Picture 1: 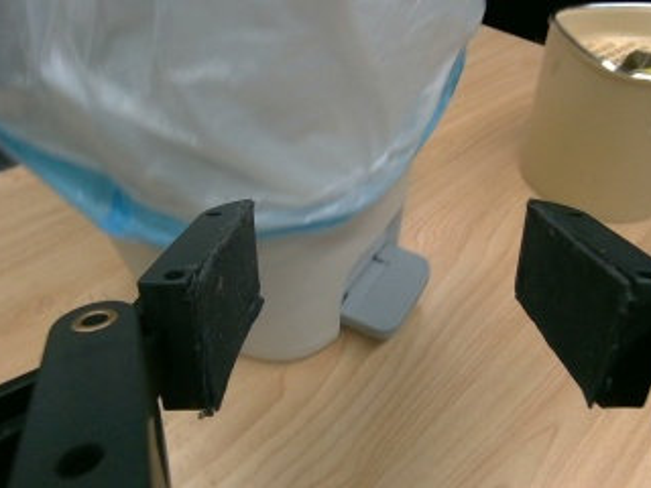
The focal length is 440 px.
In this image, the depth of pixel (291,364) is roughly 0.282 m.
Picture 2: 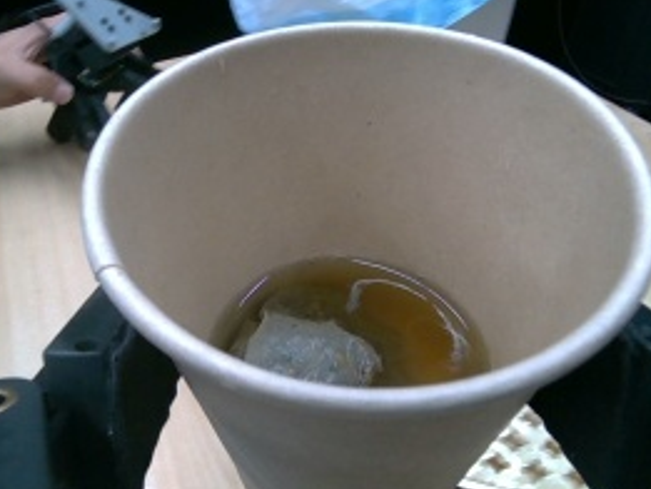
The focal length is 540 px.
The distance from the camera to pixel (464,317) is 0.127 m.
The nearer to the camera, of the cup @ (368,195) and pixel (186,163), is pixel (186,163).
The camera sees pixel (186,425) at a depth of 0.299 m.
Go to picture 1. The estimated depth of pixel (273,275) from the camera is 0.219 m.
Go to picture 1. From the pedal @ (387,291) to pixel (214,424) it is 0.129 m.
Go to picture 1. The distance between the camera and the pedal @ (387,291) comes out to 0.282 m.
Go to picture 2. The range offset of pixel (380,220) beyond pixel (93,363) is 0.068 m.
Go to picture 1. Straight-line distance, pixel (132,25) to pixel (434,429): 0.237 m.
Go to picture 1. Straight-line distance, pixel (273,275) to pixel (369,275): 0.091 m.
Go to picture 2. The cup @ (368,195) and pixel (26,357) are 0.292 m apart.
